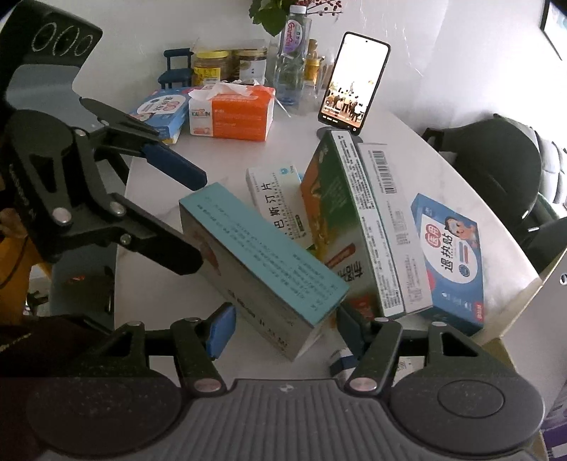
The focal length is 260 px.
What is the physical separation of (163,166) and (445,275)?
0.289 metres

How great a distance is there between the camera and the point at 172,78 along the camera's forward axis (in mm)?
465

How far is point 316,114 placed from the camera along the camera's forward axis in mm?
504

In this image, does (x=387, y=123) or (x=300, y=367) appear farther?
(x=387, y=123)

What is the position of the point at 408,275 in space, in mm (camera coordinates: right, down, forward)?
(82, 19, 166)

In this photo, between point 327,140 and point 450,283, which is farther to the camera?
point 450,283

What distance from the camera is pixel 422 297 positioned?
0.540 ft

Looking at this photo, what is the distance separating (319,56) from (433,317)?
2.229ft

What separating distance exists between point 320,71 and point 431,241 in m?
0.461

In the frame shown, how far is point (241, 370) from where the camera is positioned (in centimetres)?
19.3

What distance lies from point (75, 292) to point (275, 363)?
23.22 inches

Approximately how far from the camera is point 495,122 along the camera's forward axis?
2.417 feet

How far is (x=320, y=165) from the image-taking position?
206mm

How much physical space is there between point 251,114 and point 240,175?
0.350ft

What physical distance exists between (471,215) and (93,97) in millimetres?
877

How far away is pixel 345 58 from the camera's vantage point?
32.4 centimetres

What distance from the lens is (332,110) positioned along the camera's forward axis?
381 millimetres

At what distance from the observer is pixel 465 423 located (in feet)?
0.116

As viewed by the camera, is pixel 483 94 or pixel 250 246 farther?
pixel 483 94

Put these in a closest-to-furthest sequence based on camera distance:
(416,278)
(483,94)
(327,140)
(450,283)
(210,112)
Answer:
(416,278) < (327,140) < (450,283) < (210,112) < (483,94)

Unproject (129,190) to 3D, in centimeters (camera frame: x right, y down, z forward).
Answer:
(-20.9, -7.4, 30.6)

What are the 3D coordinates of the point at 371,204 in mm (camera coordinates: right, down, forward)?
(57, -28, 172)

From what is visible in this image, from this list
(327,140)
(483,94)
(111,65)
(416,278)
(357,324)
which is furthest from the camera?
(483,94)
